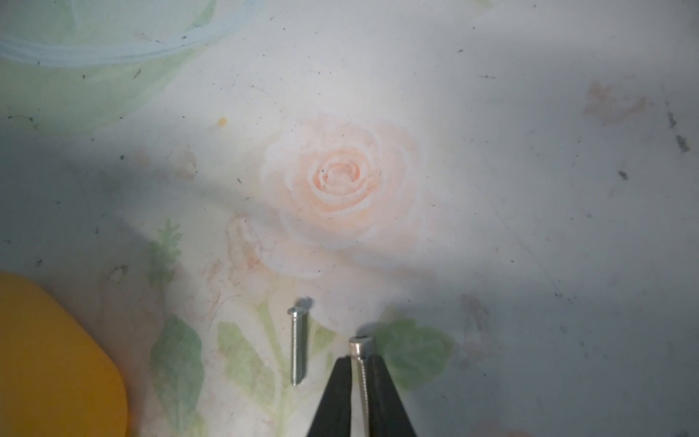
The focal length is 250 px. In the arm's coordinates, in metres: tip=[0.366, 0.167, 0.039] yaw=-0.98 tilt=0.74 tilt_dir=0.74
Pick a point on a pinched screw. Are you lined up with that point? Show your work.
Pinched screw: at (362, 345)
Going straight down, the gripper lands at: (361, 353)
Error right in the picture ≈ 0.001 m
Error up in the picture ≈ 0.003 m
Picture right, in the arm's axes = (cos(yaw), sin(yaw)) = (cos(-0.98), sin(-0.98)) = (0.557, -0.830)
Picture up, in the arm's axes = (-sin(yaw), cos(yaw)) = (0.830, 0.557)
Move = error right · picture right + error up · picture up = 0.001 · (0.557, -0.830) + 0.003 · (0.830, 0.557) = (0.003, 0.001) m
Goal = tip + move = (0.366, 0.167) + (0.003, 0.001) = (0.369, 0.168) m
Distance to move = √(0.003² + 0.001²) = 0.003 m
Lined up (within 0.02 m)? 0.003 < 0.02, so yes
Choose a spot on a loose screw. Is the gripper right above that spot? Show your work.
Loose screw: at (297, 344)
Going straight down, the gripper lands at: (361, 353)
Error right in the picture ≈ -0.032 m
Error up in the picture ≈ 0.002 m
Picture right, in the arm's axes = (cos(yaw), sin(yaw)) = (cos(-0.98), sin(-0.98)) = (0.557, -0.830)
Picture up, in the arm's axes = (-sin(yaw), cos(yaw)) = (0.830, 0.557)
Move = error right · picture right + error up · picture up = -0.032 · (0.557, -0.830) + 0.002 · (0.830, 0.557) = (-0.016, 0.028) m
Goal = tip + move = (0.366, 0.167) + (-0.016, 0.028) = (0.350, 0.195) m
Distance to move = √((-0.016)² + 0.028²) = 0.032 m
Lined up (within 0.02 m)? 0.032 ≥ 0.02, so no
